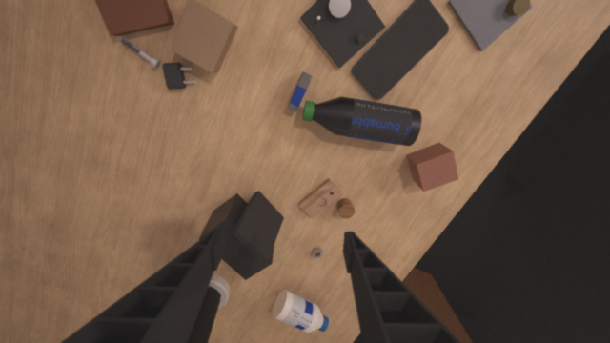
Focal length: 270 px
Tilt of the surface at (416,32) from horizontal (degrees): 0 degrees
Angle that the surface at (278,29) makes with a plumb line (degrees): 90 degrees
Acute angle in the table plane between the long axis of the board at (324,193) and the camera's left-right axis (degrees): 42 degrees
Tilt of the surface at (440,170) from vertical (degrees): 90 degrees
